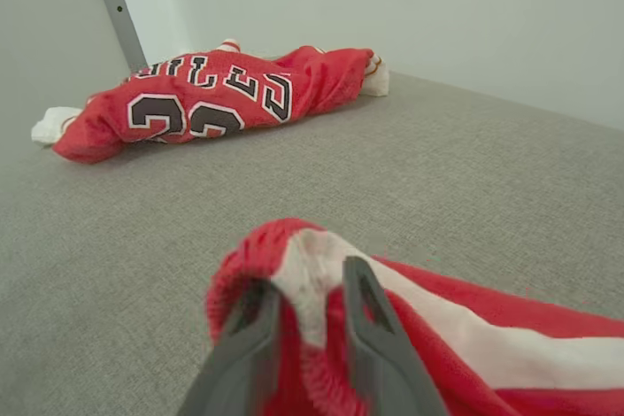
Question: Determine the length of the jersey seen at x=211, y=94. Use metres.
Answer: around 0.226 metres

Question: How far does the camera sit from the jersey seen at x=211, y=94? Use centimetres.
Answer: 32.0 centimetres, roughly.

